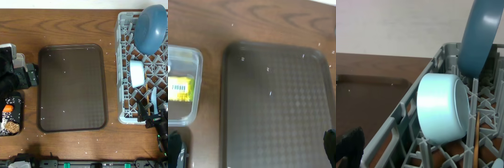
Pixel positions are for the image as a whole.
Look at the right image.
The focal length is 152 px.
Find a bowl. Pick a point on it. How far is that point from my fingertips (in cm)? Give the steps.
Where the fingertips would meet: at (442, 138), depth ≈ 9.5 cm
Bowl: at (442, 107), depth ≈ 20.1 cm
Forward = object depth - fingertip depth = 20.1 - 9.5 = 10.6 cm
Right of the fingertips ≈ -0.1 cm
Down from the fingertips ≈ -0.3 cm
Distance = √(forward² + right² + down²) = √(10.6² + (-0.1)² + (-0.3)²) = 10.6 cm
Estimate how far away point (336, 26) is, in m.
0.68
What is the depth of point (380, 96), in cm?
41.4
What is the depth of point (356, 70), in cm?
56.1
